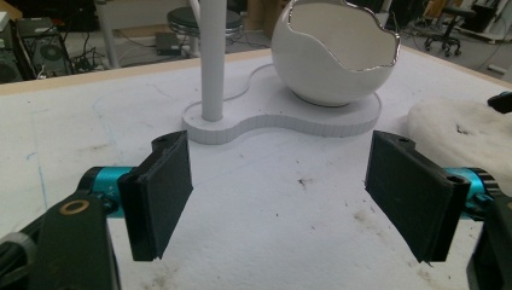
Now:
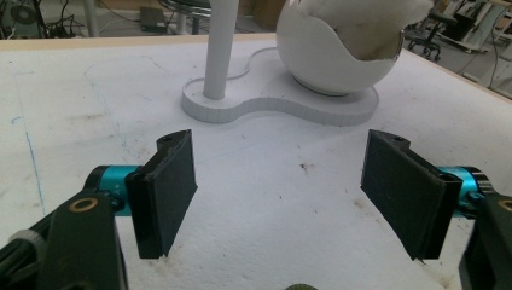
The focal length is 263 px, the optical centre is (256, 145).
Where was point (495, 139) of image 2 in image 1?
out of view
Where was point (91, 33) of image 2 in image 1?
[111, 62]
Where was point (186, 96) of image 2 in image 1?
[185, 120]
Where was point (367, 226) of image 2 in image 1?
[368, 240]
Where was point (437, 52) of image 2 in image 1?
[457, 46]
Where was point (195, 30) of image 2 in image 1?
hidden
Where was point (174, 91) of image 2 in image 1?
[175, 116]
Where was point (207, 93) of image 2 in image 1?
[204, 115]
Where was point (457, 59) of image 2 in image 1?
[479, 52]
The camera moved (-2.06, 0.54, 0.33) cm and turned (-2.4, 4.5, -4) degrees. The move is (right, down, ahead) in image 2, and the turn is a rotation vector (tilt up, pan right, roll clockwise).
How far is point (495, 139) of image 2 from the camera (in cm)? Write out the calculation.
In image 1: out of view, so can't triangulate
Depth ≈ 34.5 cm
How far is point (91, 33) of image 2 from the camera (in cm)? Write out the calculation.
In image 1: (111, 62)
Lens distortion: small
With the camera's turn undone = (111, 62) rotated by (2.4, -4.5, 4) degrees = (87, 34)
Shift in x = 87 − 91 = -4 px, too small to triangulate
Depth ≈ 149.0 cm
